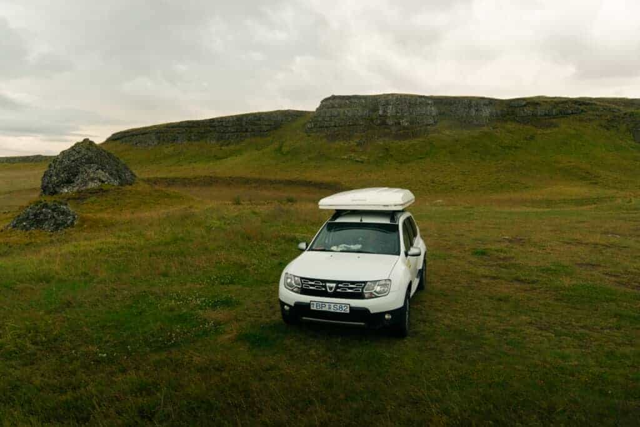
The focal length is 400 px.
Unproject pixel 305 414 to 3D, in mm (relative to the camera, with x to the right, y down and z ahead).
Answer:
(-157, 2151, 4273)

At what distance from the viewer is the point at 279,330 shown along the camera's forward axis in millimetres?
6605

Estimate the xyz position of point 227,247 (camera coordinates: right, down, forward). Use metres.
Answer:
(-2.97, 1.11, 12.90)

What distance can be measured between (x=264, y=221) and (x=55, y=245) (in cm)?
822

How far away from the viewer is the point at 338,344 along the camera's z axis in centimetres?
602

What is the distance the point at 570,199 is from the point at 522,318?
3496cm

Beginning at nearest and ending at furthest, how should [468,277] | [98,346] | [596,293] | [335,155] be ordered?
1. [98,346]
2. [596,293]
3. [468,277]
4. [335,155]

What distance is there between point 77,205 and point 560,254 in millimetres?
25680

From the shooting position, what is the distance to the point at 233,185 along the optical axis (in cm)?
5091

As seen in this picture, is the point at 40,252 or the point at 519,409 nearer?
the point at 519,409

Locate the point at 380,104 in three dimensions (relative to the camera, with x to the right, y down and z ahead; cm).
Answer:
(1203, -2169, 7975)

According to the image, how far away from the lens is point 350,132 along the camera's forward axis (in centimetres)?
7656

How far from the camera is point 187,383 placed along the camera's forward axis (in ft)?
16.1

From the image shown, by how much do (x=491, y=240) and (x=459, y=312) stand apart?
360 inches

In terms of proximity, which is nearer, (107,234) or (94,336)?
(94,336)

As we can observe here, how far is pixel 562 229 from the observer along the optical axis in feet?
59.8

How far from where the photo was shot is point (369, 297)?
5.86 metres

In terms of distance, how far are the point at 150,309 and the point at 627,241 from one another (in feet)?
53.8

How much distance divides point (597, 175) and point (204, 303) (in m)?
57.5

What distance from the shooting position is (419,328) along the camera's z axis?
267 inches

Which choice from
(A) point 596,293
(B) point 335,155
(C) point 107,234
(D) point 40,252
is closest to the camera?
(A) point 596,293

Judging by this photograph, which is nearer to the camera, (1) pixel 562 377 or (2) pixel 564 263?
(1) pixel 562 377

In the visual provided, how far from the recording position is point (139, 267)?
10656 millimetres
